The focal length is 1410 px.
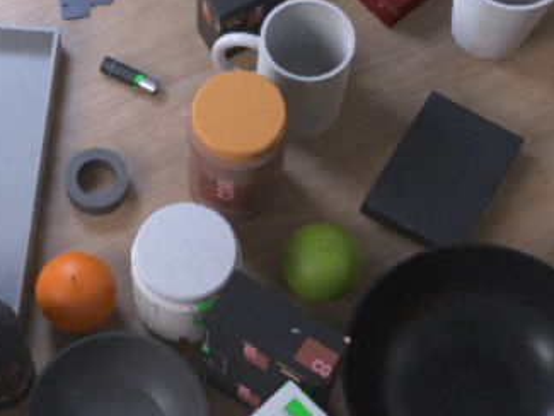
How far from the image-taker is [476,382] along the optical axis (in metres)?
1.076

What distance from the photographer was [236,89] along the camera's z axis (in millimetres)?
1016

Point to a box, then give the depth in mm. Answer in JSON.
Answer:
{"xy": [266, 346], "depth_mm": 915}

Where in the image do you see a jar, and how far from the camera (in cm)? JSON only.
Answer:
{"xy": [181, 268], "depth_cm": 99.4}

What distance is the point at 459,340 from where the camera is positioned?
3.567 feet

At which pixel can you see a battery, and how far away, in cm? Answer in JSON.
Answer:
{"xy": [130, 75], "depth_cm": 114.5}

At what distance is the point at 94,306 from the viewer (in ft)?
3.393

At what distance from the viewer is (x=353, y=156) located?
1.145 metres

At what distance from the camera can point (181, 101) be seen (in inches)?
45.47

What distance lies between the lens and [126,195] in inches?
43.91
